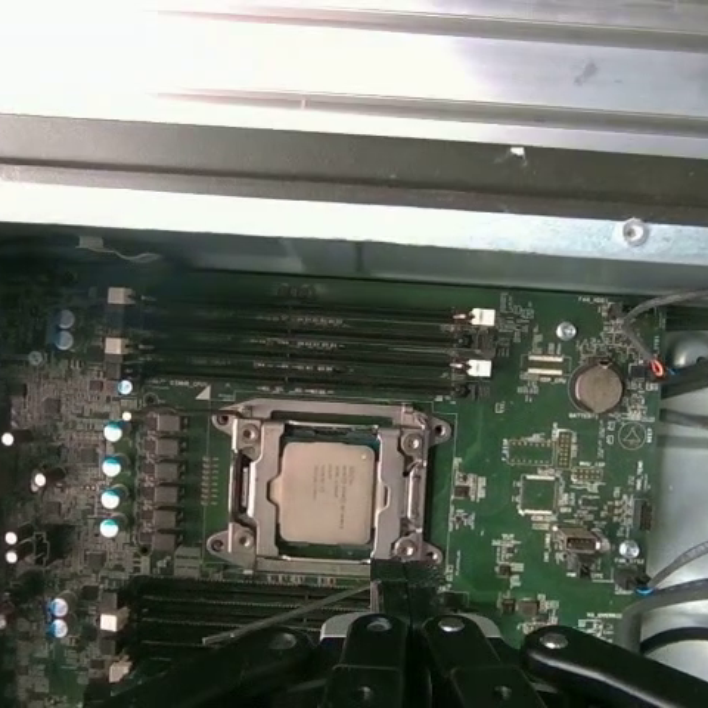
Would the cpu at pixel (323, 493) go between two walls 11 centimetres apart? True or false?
True
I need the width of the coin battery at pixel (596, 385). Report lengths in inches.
Maybe 0.9 inches.
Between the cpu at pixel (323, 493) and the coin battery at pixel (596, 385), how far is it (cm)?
Best guess: 12.7 centimetres.
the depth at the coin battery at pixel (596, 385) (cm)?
About 25.2 centimetres from the camera.
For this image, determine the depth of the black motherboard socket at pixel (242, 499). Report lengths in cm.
Roughly 25.3 centimetres from the viewpoint.
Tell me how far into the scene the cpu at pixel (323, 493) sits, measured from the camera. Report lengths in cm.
The camera is 25.0 centimetres from the cpu at pixel (323, 493).
